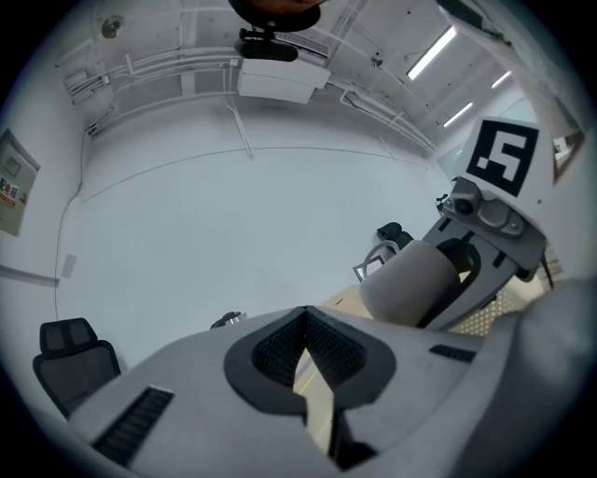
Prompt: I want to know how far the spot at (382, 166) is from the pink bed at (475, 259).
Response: I don't see a pink bed.

Prompt: Locate the cup with one point.
Response: (414, 286)

